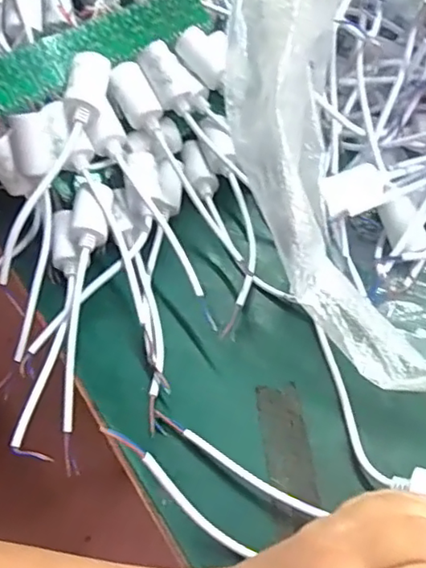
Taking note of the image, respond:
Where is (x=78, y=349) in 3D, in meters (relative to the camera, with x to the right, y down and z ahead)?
(-0.096, 0.048, 0.424)

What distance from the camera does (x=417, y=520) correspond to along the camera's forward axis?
10.08 inches

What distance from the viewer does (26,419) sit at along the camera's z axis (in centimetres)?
39.9

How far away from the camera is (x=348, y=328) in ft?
1.158

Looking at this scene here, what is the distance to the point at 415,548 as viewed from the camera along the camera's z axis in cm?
24.5

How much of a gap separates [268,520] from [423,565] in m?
0.114

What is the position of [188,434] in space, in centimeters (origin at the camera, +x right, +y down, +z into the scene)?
(-1.6, 9.7, 36.9)

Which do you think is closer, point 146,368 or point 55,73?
point 146,368

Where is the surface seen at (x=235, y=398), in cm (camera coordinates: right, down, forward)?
(1.5, 7.8, 38.9)

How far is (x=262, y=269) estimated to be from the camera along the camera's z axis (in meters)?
0.455

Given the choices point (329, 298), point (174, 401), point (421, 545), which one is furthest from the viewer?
point (174, 401)

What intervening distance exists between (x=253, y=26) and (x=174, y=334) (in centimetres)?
20.6

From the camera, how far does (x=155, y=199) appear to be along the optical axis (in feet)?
1.484

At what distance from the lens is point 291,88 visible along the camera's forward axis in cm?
34.0

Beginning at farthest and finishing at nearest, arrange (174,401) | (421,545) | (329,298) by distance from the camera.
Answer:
(174,401) > (329,298) > (421,545)

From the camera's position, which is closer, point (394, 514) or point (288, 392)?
point (394, 514)

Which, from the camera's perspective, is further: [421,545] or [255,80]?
[255,80]

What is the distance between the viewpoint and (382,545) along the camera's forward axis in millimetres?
246

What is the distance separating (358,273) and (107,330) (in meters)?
0.191

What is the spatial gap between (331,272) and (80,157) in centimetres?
21.2

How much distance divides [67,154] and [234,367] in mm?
194

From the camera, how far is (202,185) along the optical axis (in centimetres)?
49.5

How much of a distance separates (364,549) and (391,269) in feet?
0.735
